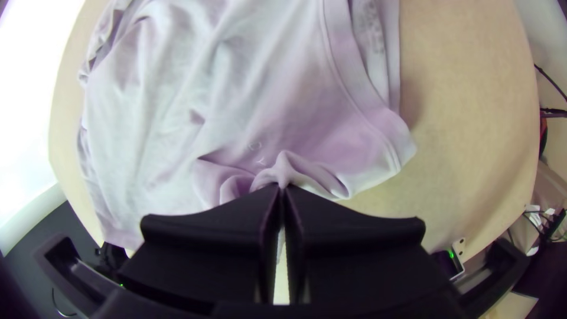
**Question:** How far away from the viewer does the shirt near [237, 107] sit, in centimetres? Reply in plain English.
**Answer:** The z-distance from the camera to the shirt near [237, 107] is 15.4 cm.

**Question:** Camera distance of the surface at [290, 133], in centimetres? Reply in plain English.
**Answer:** The distance from the camera to the surface at [290, 133] is 15.1 cm.

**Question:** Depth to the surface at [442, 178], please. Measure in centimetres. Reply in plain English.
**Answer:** The z-distance from the camera to the surface at [442, 178] is 15.9 cm.

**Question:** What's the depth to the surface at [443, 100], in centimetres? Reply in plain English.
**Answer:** The z-distance from the camera to the surface at [443, 100] is 13.7 cm.

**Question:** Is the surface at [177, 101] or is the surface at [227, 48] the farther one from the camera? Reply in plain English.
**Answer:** Out of the surface at [177, 101] and the surface at [227, 48], the one further from the camera is the surface at [177, 101].

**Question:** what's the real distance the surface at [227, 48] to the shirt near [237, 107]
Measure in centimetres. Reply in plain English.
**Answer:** The distance separating the surface at [227, 48] and the shirt near [237, 107] is roughly 4.7 cm.

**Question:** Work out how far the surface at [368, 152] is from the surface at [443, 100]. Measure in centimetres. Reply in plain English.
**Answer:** Measured point to point, the surface at [368, 152] and the surface at [443, 100] are 9.5 cm apart.

